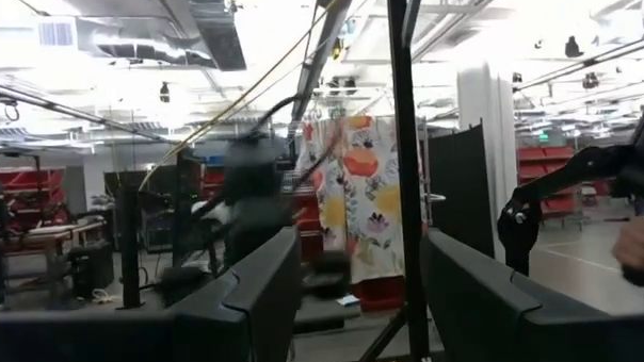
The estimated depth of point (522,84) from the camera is 4.72 m.
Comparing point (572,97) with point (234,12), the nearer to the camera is point (234,12).
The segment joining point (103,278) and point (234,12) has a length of 3.75 m.
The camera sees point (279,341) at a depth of 0.08 m.
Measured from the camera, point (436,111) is 4.76 m away.
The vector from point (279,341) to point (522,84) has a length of 5.60 m.
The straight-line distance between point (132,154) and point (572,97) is 6.30 m.
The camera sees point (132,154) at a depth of 5.03 m.
